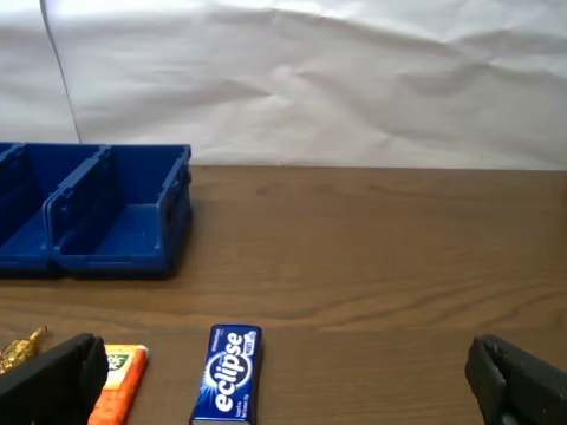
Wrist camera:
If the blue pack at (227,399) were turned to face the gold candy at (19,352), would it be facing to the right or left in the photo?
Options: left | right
left
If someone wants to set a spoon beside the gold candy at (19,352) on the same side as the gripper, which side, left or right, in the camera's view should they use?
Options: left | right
right
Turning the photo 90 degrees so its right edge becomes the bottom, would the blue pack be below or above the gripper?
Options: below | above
above
